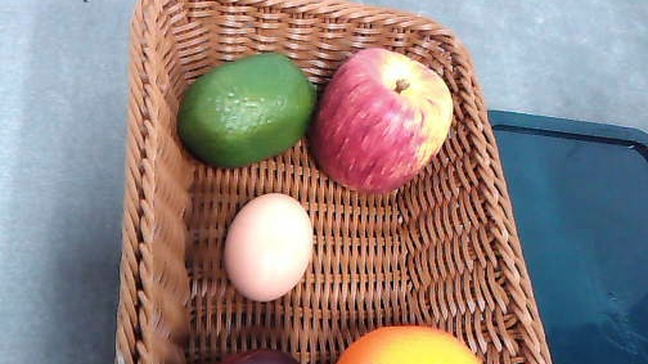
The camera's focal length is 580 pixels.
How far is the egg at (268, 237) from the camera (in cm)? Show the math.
Physical size ≈ 5.5 cm
Edges: (268, 194), (268, 300)
Size in pixels = 300 - 194 = 106 px
Distance from the camera = focal length × physical size / size in pixels = 580 × 5.5 / 106 = 30.1 cm
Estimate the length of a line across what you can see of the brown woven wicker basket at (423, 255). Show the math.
Physical size ≈ 19.8 cm
Edges: (121, 268), (525, 268)
Size in pixels = 525 - 121 = 404 px
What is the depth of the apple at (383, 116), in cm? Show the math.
Physical size ≈ 7.5 cm
Edges: (351, 187), (410, 59)
Size in pixels = √((410 - 351)² + (187 - 59)²) = 141 px
Distance from the camera = focal length × physical size / size in pixels = 580 × 7.5 / 141 = 30.9 cm
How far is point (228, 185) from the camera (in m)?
0.334
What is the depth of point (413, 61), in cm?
32.2
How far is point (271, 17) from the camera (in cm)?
33.4
